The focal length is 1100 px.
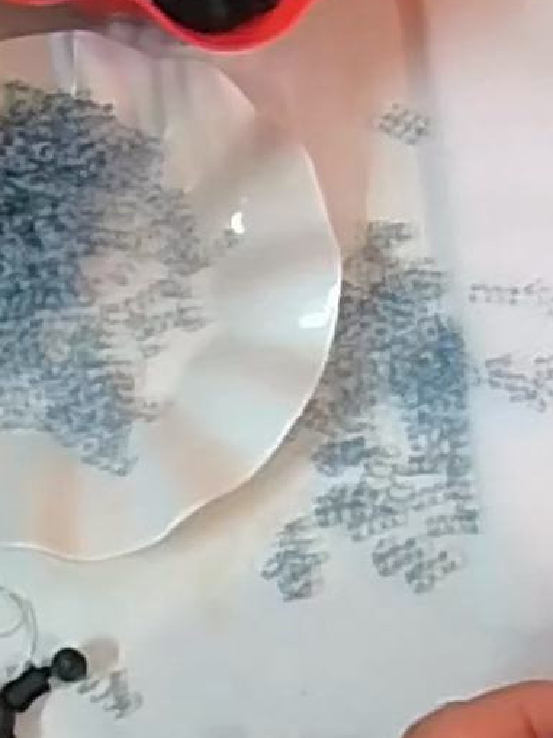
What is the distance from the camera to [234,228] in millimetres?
391

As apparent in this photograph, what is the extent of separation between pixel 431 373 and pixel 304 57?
0.140 metres

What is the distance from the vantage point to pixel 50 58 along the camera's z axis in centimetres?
39.9

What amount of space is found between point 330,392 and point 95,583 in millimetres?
100

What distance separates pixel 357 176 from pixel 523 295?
0.076 m

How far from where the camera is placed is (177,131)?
1.309 feet

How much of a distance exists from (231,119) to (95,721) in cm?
20.7

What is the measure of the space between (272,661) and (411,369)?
0.106 meters

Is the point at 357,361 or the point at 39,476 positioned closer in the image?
the point at 39,476

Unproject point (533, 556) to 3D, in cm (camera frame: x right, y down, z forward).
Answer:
(8.0, 5.8, 36.5)

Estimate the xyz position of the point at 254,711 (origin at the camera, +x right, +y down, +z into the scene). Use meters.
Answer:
(-0.008, 0.103, 0.350)

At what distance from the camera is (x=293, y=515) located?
367mm

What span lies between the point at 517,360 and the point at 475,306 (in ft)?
0.075

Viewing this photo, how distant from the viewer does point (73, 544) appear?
338 millimetres

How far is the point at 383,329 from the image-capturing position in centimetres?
38.9

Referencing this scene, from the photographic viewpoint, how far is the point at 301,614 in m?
0.358

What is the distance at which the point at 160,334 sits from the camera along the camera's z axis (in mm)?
380

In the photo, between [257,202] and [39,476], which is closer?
[39,476]

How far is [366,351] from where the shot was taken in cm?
38.6

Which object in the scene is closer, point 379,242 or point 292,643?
point 292,643

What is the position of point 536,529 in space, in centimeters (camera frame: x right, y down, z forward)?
(8.1, 5.0, 36.7)
